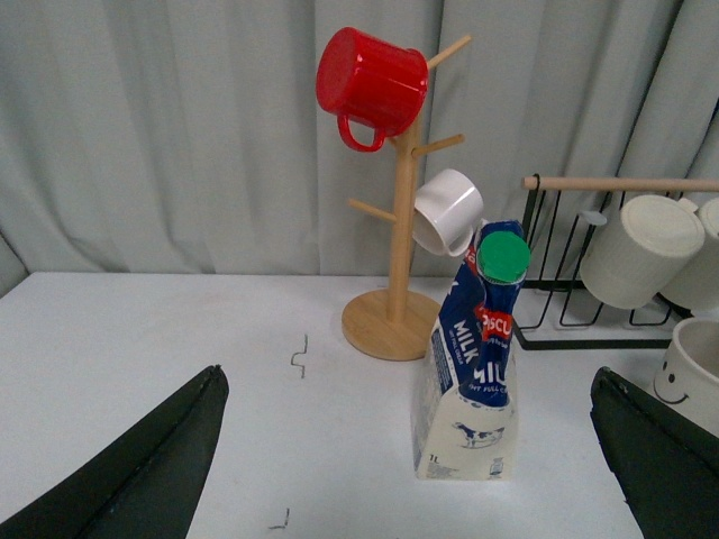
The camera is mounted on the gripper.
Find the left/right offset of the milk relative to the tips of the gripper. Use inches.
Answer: 2.5 inches to the right.
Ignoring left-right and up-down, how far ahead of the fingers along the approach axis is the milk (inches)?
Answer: 5.3 inches.
